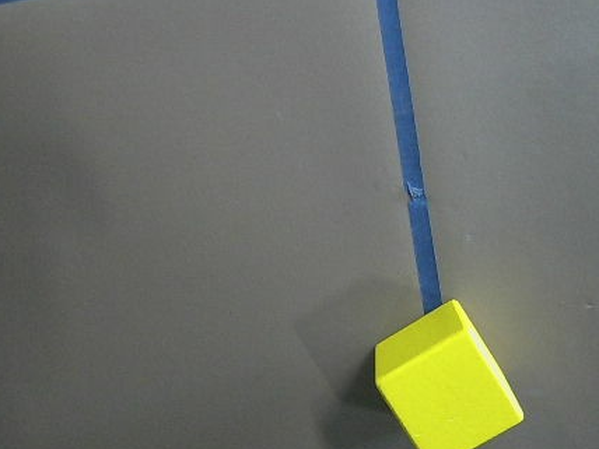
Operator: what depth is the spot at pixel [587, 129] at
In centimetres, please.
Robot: 31.0
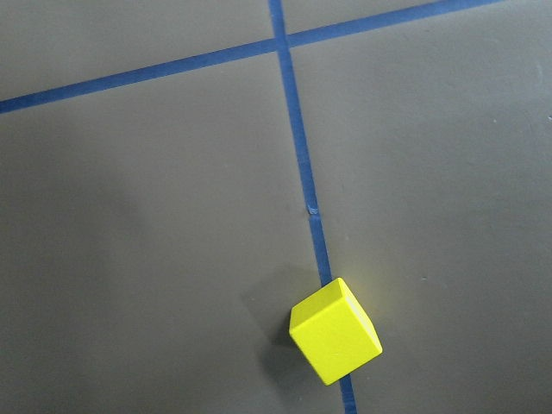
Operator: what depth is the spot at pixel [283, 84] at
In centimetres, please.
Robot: 31.1
